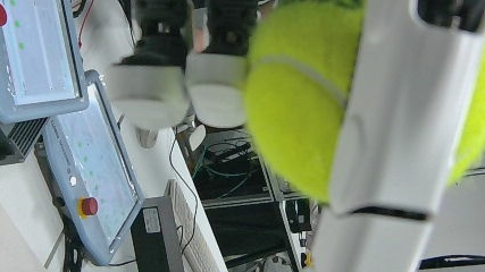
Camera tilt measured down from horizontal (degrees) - 15 degrees
